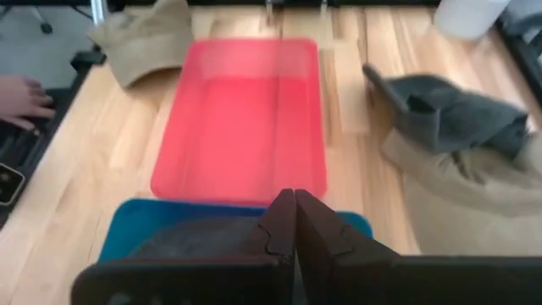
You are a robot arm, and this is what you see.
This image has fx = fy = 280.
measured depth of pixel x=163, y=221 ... 29.9 cm
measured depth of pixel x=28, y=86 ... 41.9 cm
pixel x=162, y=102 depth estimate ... 43.6 cm
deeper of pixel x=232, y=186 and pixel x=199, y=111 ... pixel x=199, y=111
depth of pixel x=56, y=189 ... 36.4 cm
